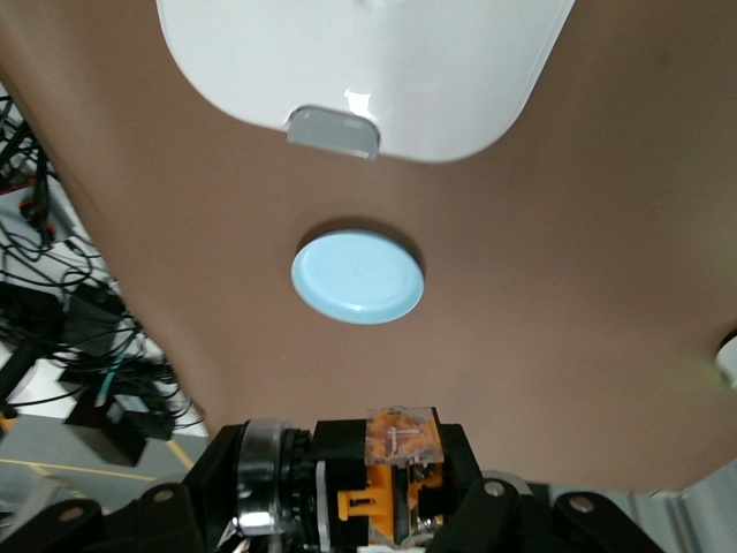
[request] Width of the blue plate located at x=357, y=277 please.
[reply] approx. 190 mm
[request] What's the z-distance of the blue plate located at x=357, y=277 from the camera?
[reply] approx. 654 mm
